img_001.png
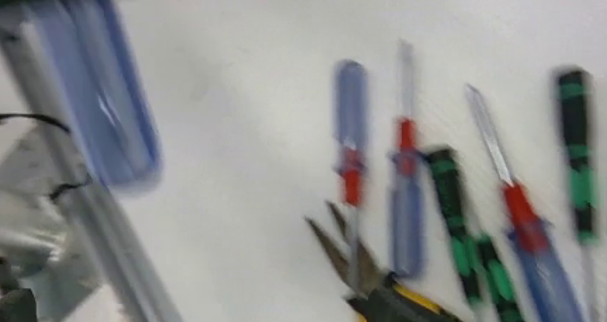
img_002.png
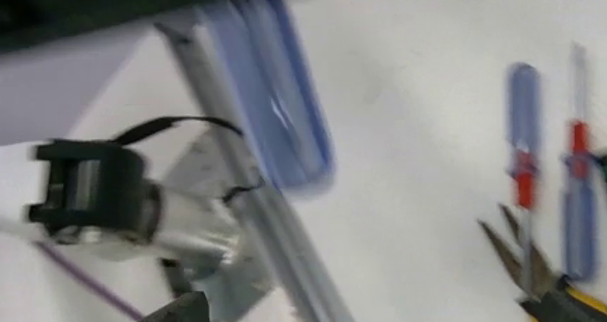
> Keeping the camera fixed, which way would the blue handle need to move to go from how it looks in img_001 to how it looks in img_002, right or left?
Right
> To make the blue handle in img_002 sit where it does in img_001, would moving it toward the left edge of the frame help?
Yes
